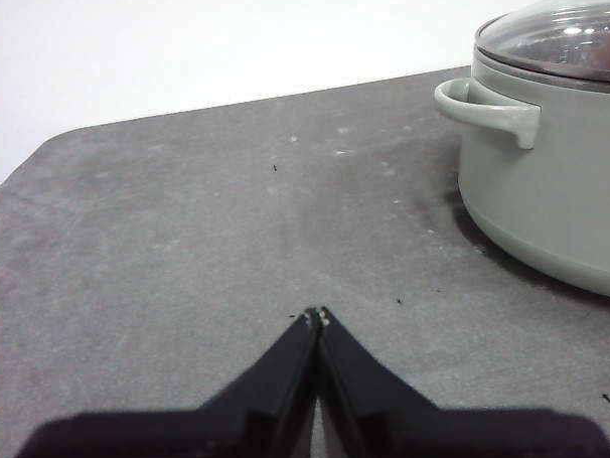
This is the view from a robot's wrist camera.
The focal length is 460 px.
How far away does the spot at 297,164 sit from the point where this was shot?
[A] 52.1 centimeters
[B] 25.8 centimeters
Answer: A
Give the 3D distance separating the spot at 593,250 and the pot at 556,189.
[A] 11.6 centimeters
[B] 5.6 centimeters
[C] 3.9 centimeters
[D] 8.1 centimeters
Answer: C
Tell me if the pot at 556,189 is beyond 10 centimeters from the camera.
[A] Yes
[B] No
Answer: A
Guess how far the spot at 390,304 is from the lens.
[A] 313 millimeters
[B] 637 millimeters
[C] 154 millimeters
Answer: A
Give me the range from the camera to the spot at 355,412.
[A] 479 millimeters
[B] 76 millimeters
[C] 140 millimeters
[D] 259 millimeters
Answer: B
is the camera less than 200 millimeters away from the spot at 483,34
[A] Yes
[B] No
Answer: B
